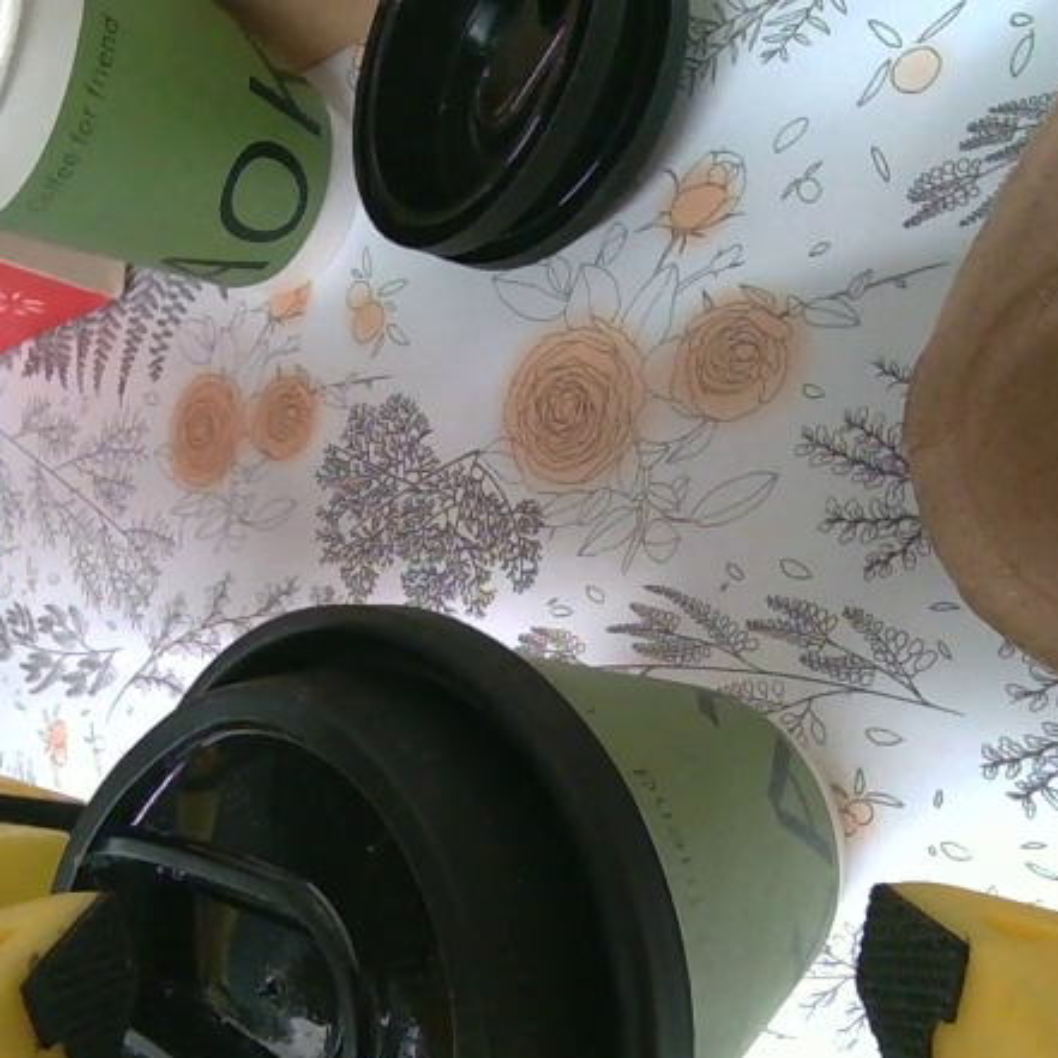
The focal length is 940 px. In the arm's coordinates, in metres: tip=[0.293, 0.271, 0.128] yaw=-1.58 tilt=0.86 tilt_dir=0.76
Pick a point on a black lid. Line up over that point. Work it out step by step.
Black lid: pixel (361, 912)
Going straight down, the gripper lands at: (498, 932)
Error right in the picture: about -0.013 m
Error up in the picture: about 0.002 m
Picture right, in the arm's axes = (cos(yaw), sin(yaw)) = (cos(-1.58), sin(-1.58)) = (-0.009, -1.000)
Picture up, in the arm's axes = (-sin(yaw), cos(yaw)) = (1.000, -0.009)
Move = error right * picture right + error up * picture up = -0.013 * (-0.009, -1.000) + 0.002 * (1.000, -0.009) = (0.002, 0.013) m
New position = tip + move = (0.293, 0.271) + (0.002, 0.013) = (0.295, 0.284) m
Length of the move = sqrt(0.002^2 + 0.013^2) = 0.013 m
Already lined up (within 0.02 m)? 0.013 < 0.02, so yes
